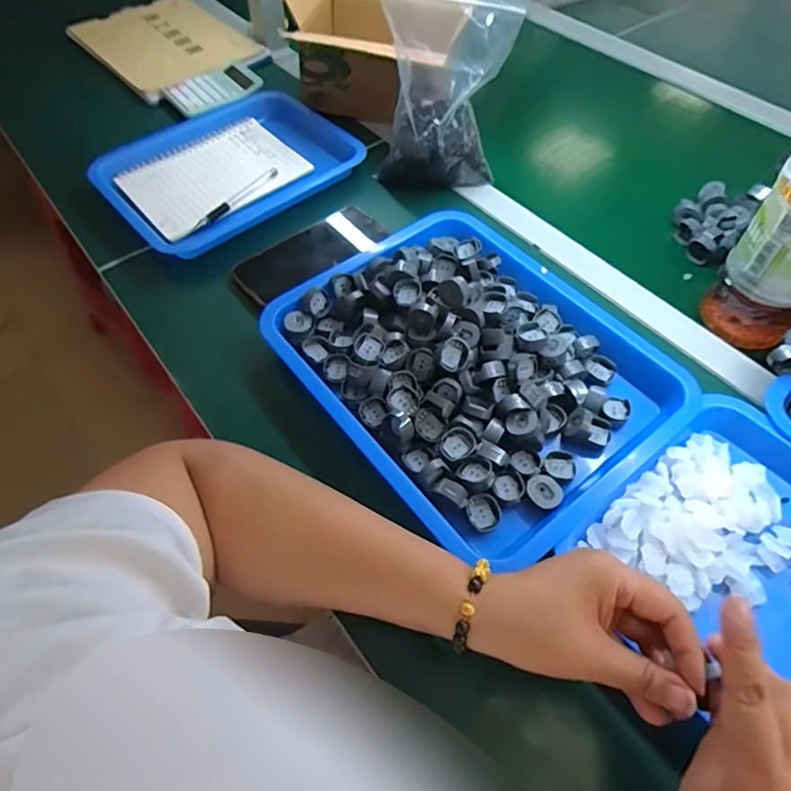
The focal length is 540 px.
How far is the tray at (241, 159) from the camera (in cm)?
67.0
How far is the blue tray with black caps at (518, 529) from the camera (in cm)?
49.0
